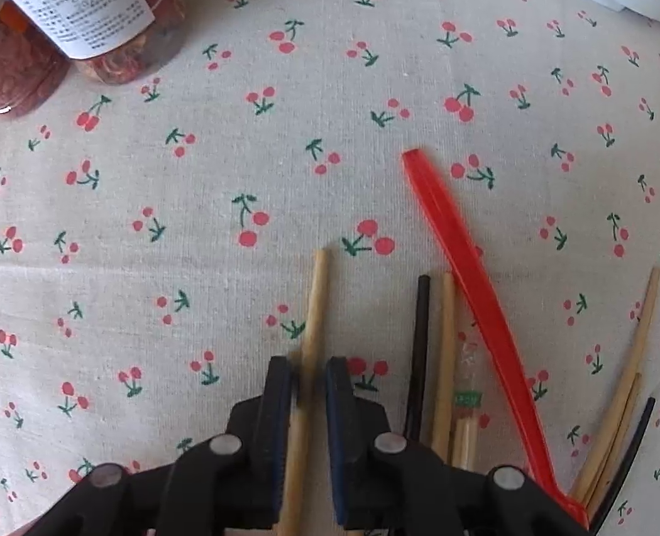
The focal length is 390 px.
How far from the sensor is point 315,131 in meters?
0.132

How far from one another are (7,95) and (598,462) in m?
0.303

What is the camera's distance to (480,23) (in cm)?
13.8

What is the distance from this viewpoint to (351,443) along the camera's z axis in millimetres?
79

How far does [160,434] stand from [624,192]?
0.698 ft

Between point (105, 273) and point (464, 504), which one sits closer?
point (464, 504)

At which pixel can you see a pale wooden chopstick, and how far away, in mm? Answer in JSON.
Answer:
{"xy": [315, 292], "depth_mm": 126}

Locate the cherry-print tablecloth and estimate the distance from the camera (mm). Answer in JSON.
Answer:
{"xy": [213, 180], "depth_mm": 130}

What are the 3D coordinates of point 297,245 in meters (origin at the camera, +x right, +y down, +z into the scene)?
(-0.011, -0.008, 0.128)

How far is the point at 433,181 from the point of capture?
0.128 m

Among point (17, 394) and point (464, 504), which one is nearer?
point (464, 504)

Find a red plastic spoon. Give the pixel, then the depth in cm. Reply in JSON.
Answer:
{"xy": [470, 280], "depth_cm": 12.3}

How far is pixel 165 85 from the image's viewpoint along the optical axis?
13.3 cm

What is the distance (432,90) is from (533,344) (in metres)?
0.102

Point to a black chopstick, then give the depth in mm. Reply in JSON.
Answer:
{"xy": [420, 331], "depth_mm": 124}

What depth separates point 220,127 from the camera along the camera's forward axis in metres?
0.132

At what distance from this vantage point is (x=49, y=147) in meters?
0.130

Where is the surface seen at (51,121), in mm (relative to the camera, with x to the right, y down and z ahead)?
(-123, -67, 131)

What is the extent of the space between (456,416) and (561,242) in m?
0.076

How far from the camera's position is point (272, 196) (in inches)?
5.09
